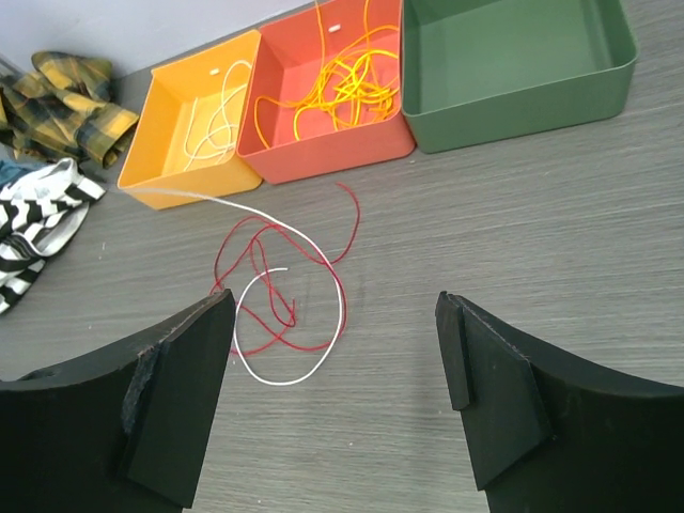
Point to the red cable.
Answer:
(271,288)

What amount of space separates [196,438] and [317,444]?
0.26 m

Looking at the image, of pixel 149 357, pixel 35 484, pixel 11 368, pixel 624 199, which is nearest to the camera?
pixel 35 484

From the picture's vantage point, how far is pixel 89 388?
0.07 m

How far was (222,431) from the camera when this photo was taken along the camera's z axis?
0.39 metres

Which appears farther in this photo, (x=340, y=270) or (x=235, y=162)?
(x=235, y=162)

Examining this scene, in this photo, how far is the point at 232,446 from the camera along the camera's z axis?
0.38 m

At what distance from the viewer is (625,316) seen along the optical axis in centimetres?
29.2

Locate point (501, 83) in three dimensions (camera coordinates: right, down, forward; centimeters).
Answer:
(15.8, -17.2, 41.4)

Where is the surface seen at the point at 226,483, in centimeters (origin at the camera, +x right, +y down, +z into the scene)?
(-10.3, 19.9, 36.2)

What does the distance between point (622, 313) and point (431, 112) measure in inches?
8.49

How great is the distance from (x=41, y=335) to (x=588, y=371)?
0.66 meters

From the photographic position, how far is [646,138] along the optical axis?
337 mm

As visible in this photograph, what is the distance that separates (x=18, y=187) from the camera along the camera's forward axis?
626 mm

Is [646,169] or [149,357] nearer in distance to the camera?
[149,357]

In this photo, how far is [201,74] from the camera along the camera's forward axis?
583mm

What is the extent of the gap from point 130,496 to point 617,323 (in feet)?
1.03

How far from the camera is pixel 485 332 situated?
0.11 m
